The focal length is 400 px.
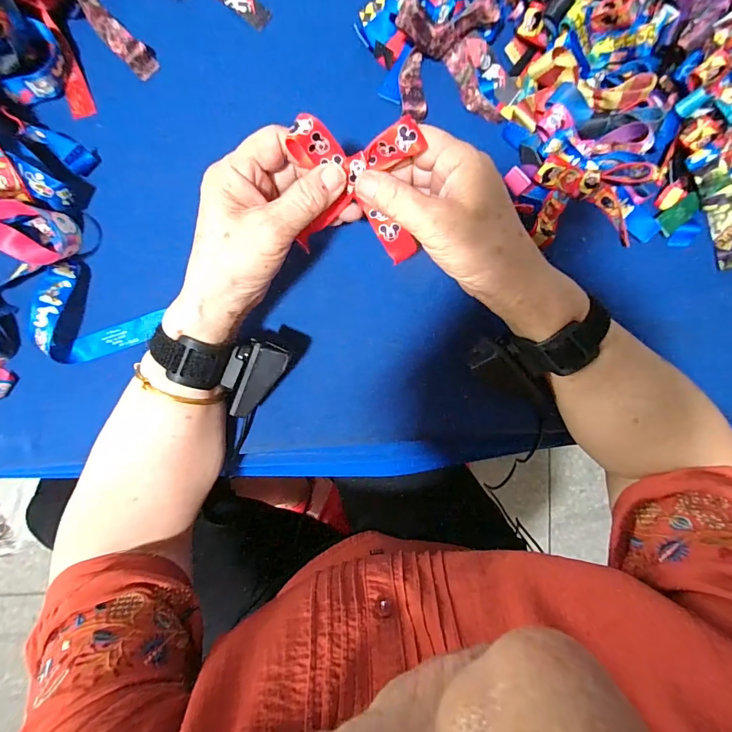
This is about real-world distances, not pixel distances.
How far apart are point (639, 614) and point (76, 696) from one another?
1.042 feet

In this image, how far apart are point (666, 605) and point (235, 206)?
337 millimetres

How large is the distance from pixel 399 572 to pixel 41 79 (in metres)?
0.481

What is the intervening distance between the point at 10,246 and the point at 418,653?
422 mm

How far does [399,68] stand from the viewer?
1.110 feet

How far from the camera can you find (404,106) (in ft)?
1.093

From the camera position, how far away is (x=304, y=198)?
0.254 metres

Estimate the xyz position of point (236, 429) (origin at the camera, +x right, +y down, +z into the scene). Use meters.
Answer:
(-0.113, 0.055, 0.348)

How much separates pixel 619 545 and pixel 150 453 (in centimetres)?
34.9

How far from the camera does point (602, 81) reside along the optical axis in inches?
13.08

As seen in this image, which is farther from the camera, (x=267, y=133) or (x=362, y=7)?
(x=362, y=7)

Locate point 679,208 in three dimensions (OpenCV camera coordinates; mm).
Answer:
(274, -137, 350)

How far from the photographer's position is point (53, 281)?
12.59 inches

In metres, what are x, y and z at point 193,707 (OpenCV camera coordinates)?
(-0.097, 0.192, 0.225)

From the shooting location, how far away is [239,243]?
250 mm

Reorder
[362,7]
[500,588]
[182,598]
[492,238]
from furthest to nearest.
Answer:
[362,7] > [182,598] > [500,588] > [492,238]

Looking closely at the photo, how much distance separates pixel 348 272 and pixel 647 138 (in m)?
0.258

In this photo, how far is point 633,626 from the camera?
0.712 feet

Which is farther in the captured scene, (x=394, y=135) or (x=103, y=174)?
(x=103, y=174)

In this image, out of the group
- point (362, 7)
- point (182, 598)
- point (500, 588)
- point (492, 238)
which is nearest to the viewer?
point (492, 238)

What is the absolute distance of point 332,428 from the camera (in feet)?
1.178

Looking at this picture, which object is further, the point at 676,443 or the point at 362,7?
the point at 362,7

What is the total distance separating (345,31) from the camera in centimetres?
34.1
